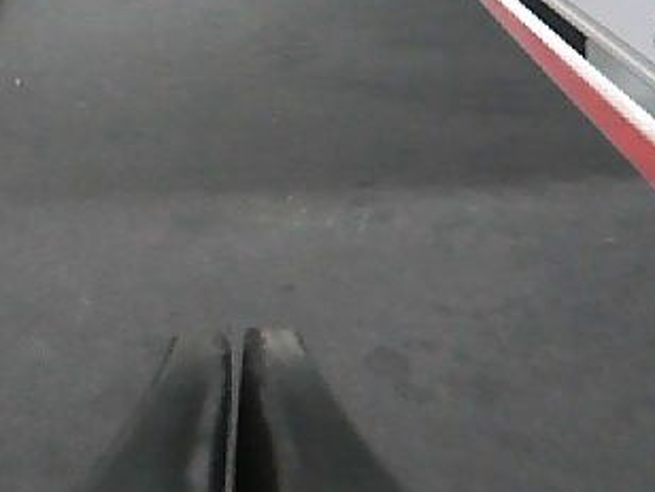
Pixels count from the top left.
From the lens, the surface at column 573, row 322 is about 52 cm away.
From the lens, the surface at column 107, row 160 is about 71 cm away.
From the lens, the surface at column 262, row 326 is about 51 cm away.
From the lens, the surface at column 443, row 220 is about 62 cm away.
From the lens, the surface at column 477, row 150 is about 73 cm away.
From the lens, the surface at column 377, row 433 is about 44 cm away.
